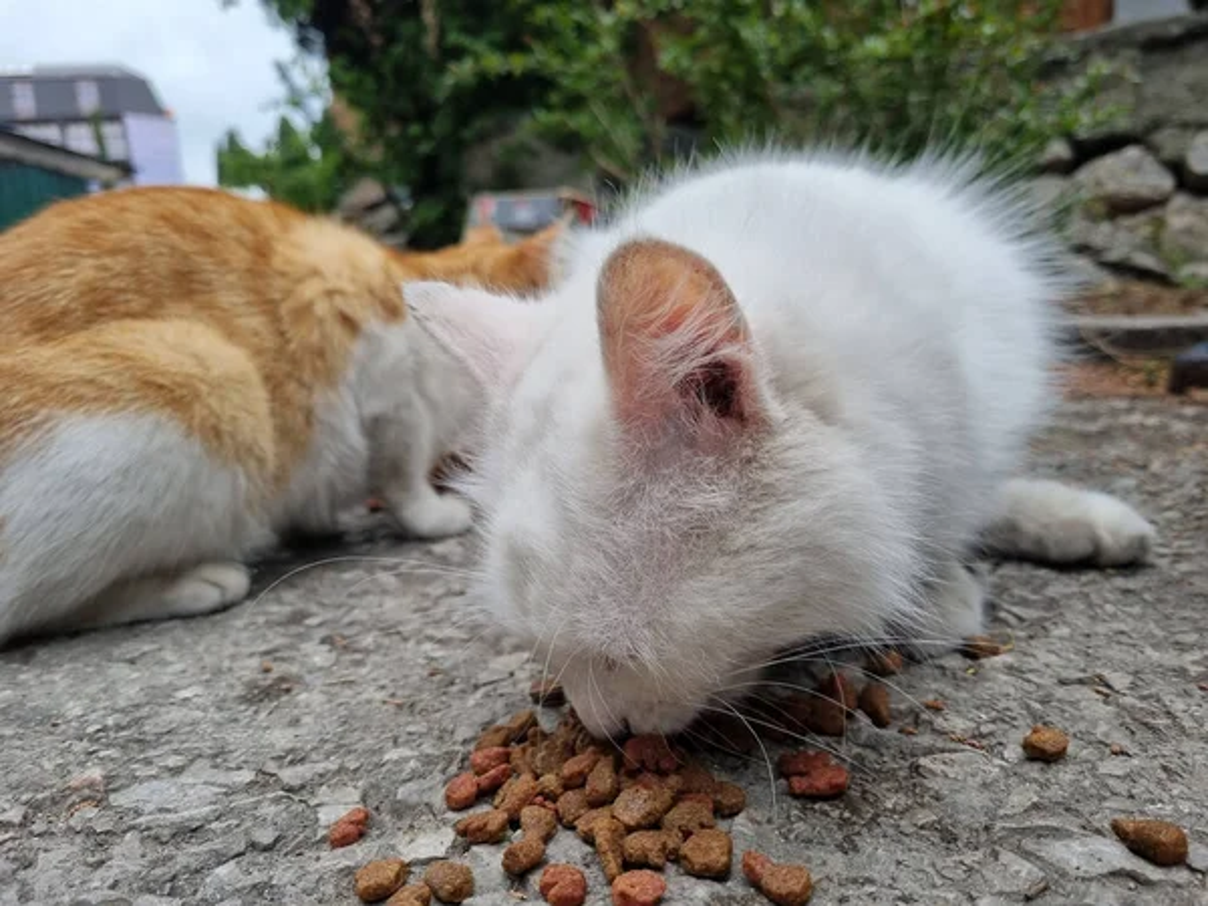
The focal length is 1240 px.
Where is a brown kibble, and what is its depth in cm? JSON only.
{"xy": [1152, 840], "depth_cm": 19.8}
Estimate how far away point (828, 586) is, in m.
0.209
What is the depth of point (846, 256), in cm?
23.2
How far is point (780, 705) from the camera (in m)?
0.241
